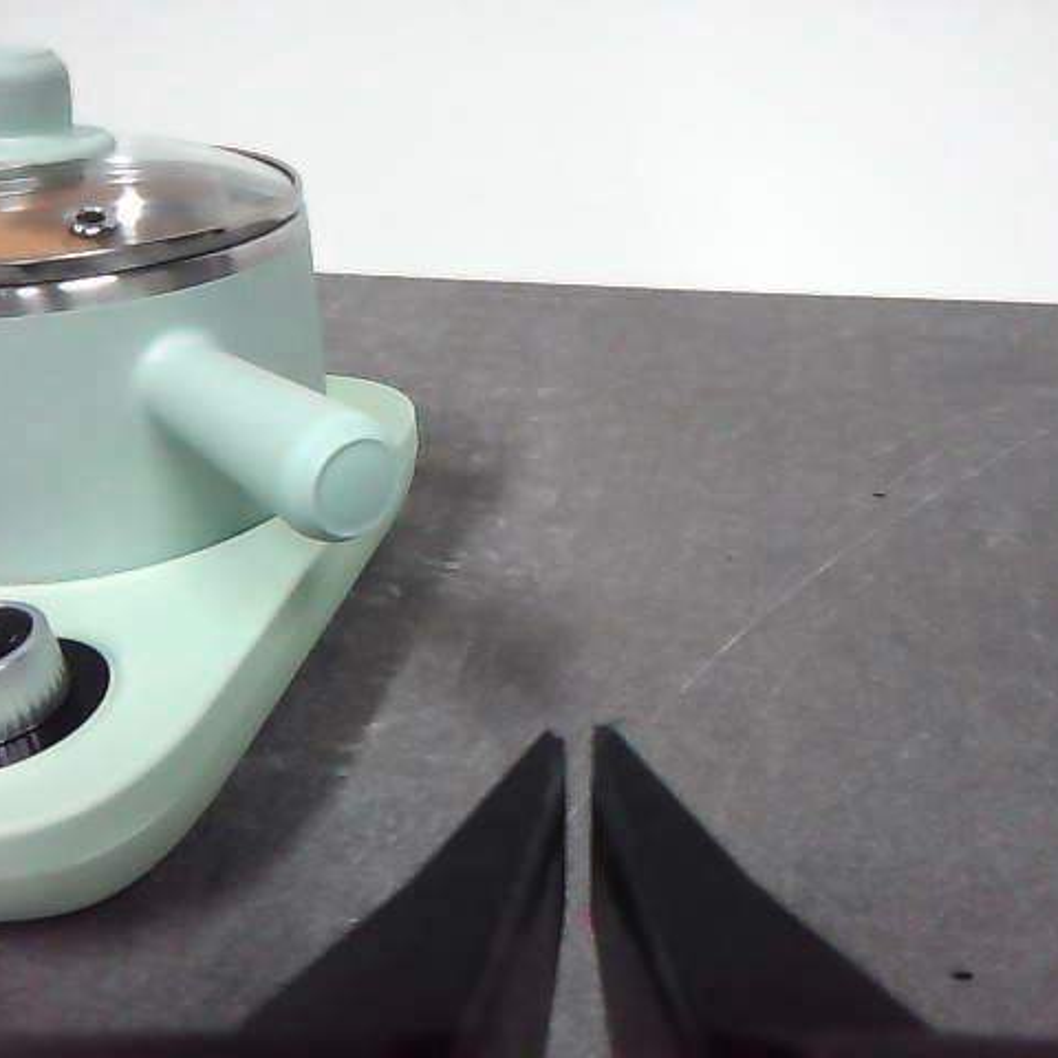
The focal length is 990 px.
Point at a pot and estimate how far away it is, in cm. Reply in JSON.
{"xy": [93, 397], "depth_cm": 26.6}
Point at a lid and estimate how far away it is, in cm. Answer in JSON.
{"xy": [34, 197], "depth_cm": 27.0}
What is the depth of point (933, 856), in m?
0.27
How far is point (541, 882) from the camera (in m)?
0.09
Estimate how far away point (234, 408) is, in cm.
24.4
